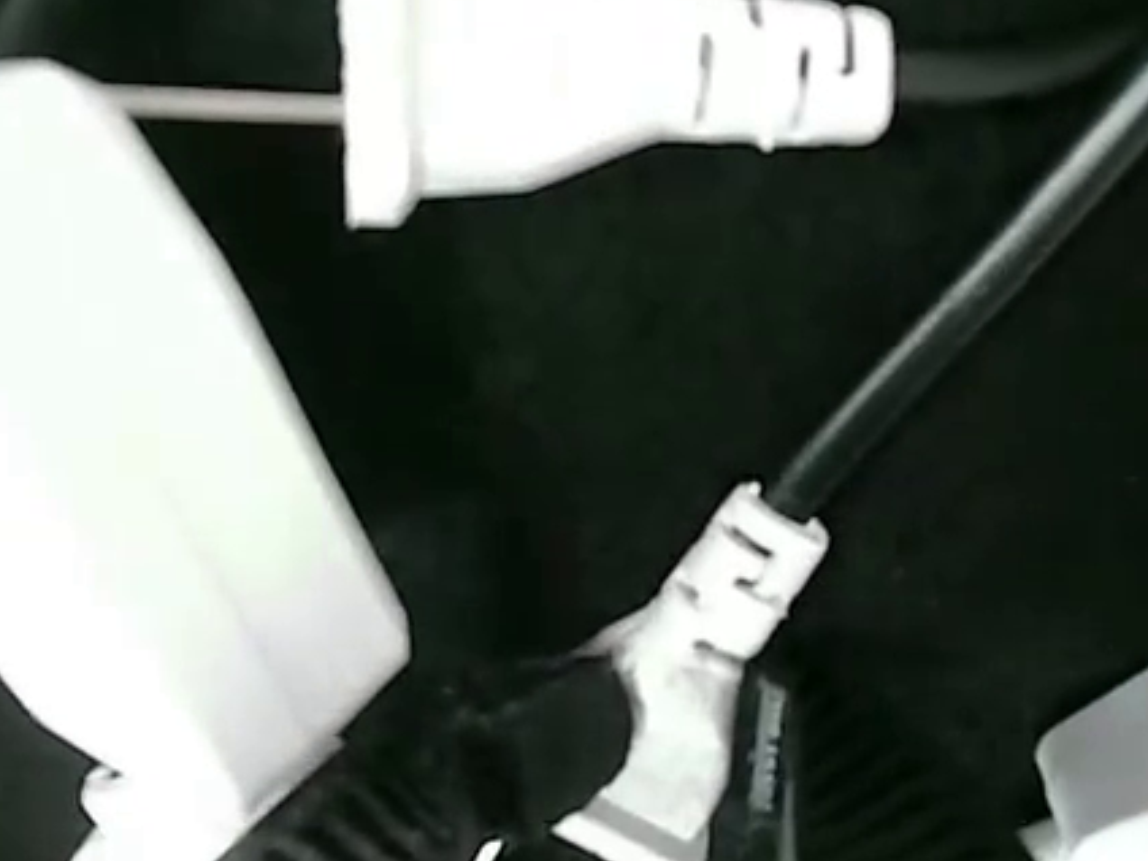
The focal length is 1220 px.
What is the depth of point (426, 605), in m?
0.116
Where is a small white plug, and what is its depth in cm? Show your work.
Pixel: (526, 47)
Edge pixels: (345, 47), (892, 47)
Size in pixels = 892 − 345 = 547 px
Actual size ≈ 3.6 cm
Depth = focal length × actual size ÷ size in pixels = 1220 × 3.6 ÷ 547 = 8.0 cm
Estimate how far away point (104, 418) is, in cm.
7.9
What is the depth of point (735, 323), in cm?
10.1
